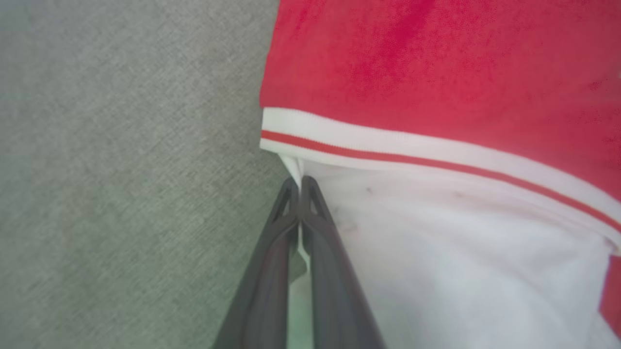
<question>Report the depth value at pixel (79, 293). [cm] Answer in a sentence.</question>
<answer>I'd say 9.5cm.</answer>
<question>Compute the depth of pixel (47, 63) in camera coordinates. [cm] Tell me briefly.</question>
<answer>10.6cm from the camera.</answer>
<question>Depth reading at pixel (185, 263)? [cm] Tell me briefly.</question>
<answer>Somewhere near 9.8cm.</answer>
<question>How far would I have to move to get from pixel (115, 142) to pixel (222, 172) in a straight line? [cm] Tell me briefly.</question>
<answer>approx 4.9cm</answer>
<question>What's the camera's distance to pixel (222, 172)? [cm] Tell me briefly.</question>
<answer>About 10.2cm from the camera.</answer>
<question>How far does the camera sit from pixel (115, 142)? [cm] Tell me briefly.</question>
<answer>Depth: 10.2cm.</answer>
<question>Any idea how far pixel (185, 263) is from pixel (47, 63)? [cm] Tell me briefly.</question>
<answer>Roughly 11.7cm in a straight line.</answer>
